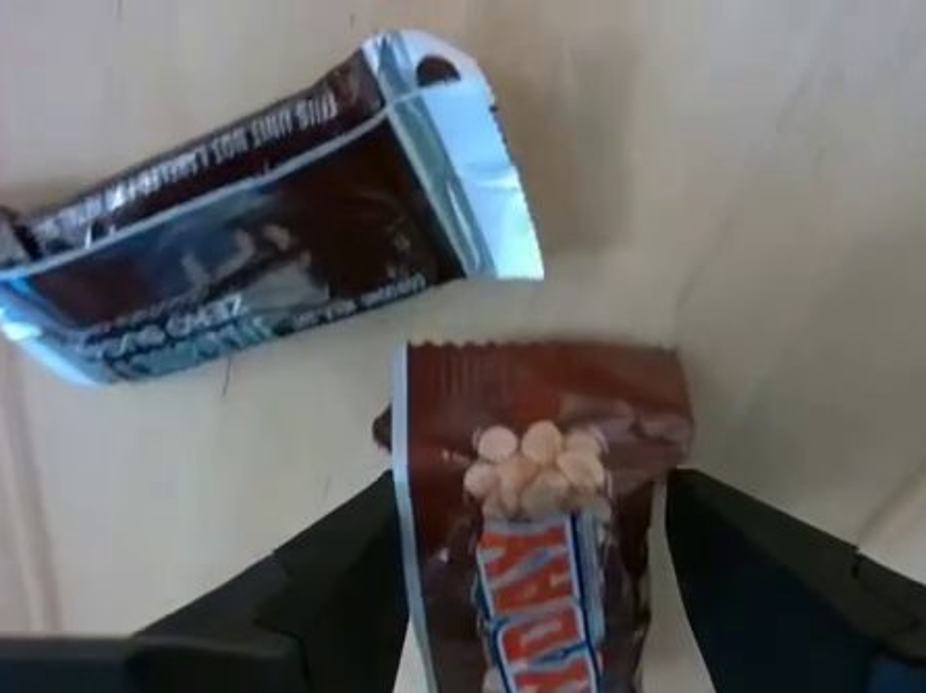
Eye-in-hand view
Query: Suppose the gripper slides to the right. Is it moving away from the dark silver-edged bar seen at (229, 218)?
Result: yes
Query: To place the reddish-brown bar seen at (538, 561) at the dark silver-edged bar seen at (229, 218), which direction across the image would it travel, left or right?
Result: left
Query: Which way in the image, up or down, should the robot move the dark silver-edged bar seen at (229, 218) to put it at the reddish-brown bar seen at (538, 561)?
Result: down
